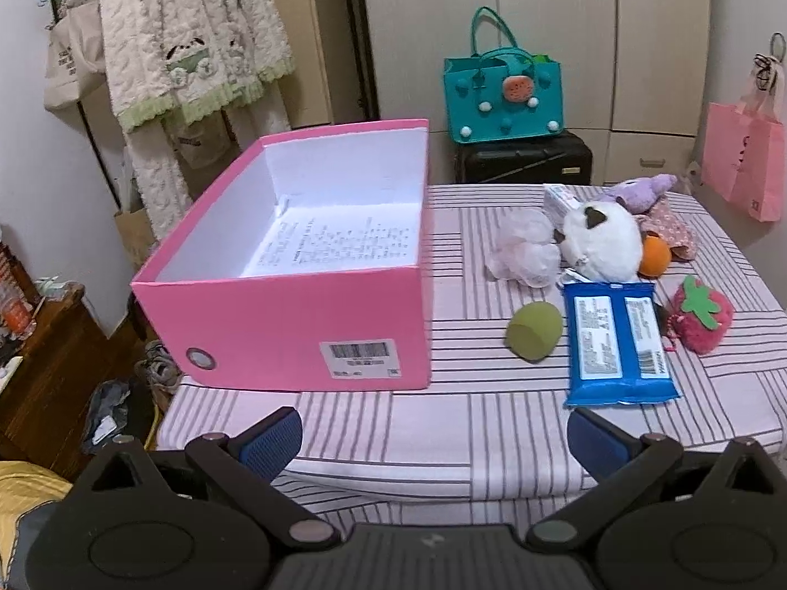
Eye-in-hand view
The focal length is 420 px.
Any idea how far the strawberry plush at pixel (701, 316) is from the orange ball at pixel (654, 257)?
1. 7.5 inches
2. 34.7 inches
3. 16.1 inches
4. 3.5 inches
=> 4. 3.5 inches
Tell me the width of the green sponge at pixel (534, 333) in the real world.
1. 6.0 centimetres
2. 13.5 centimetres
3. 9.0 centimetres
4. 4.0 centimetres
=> 4. 4.0 centimetres
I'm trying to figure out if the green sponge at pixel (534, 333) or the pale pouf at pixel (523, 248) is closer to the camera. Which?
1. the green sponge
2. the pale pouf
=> 1. the green sponge
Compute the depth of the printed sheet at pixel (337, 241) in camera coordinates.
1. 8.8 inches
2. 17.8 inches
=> 2. 17.8 inches
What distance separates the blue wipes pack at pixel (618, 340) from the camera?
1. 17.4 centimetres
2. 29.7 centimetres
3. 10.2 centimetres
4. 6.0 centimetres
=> 2. 29.7 centimetres
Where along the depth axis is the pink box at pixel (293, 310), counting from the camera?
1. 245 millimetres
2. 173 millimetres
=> 1. 245 millimetres
